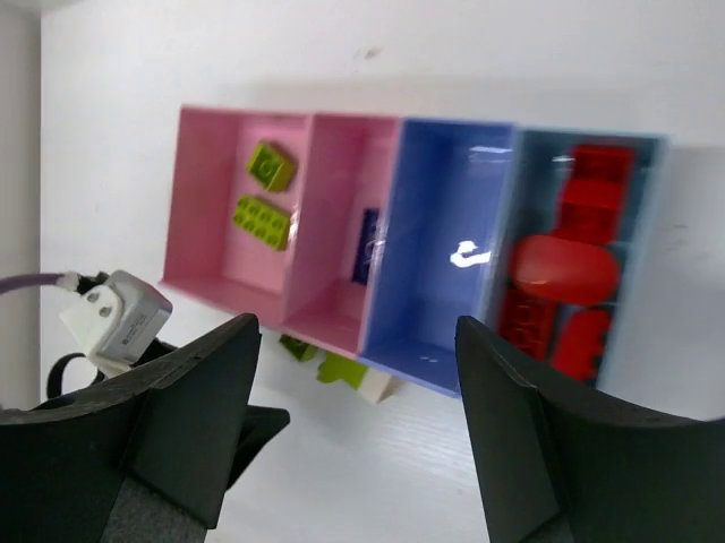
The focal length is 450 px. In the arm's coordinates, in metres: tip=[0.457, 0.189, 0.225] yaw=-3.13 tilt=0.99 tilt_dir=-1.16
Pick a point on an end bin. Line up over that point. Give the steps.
End bin: at (505, 226)
Going straight down, the gripper lands at: (483, 301)
Error right in the image ≈ 0.015 m
Error up in the image ≈ 0.044 m
Image right, in the arm's axes = (cos(yaw), sin(yaw)) = (cos(-3.13), sin(-3.13)) = (-1.000, -0.012)
Image up, in the arm's axes = (-sin(yaw), cos(yaw)) = (0.012, -1.000)
Move = error right · image right + error up · image up = 0.015 · (-1.000, -0.012) + 0.044 · (0.012, -1.000) = (-0.014, -0.044) m
New position = tip + move = (0.457, 0.189) + (-0.014, -0.044) = (0.443, 0.145) m
Distance to move = √((-0.014)² + (-0.044)²) = 0.046 m
Lined up before moving (within 0.02 m)? 0.046 ≥ 0.02, so no
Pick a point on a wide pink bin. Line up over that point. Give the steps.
Wide pink bin: at (204, 226)
Going straight down, the gripper lands at: (483, 301)
Error right in the image ≈ -0.290 m
Error up in the image ≈ 0.062 m
Image right, in the arm's axes = (cos(yaw), sin(yaw)) = (cos(-3.13), sin(-3.13)) = (-1.000, -0.012)
Image up, in the arm's axes = (-sin(yaw), cos(yaw)) = (0.012, -1.000)
Move = error right · image right + error up · image up = -0.290 · (-1.000, -0.012) + 0.062 · (0.012, -1.000) = (0.291, -0.059) m
New position = tip + move = (0.457, 0.189) + (0.291, -0.059) = (0.748, 0.130) m
Distance to move = √(0.291² + (-0.059)²) = 0.297 m
Lined up before moving (within 0.02 m)? 0.297 ≥ 0.02, so no
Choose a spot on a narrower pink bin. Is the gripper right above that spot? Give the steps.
Narrower pink bin: at (334, 306)
Going straight down, the gripper lands at: (483, 301)
Error right in the image ≈ -0.153 m
Error up in the image ≈ -0.013 m
Image right, in the arm's axes = (cos(yaw), sin(yaw)) = (cos(-3.13), sin(-3.13)) = (-1.000, -0.012)
Image up, in the arm's axes = (-sin(yaw), cos(yaw)) = (0.012, -1.000)
Move = error right · image right + error up · image up = -0.153 · (-1.000, -0.012) + (-0.013) · (0.012, -1.000) = (0.153, 0.015) m
New position = tip + move = (0.457, 0.189) + (0.153, 0.015) = (0.610, 0.204) m
Distance to move = √(0.153² + 0.015²) = 0.154 m
Lined up (within 0.02 m)? 0.154 ≥ 0.02, so no
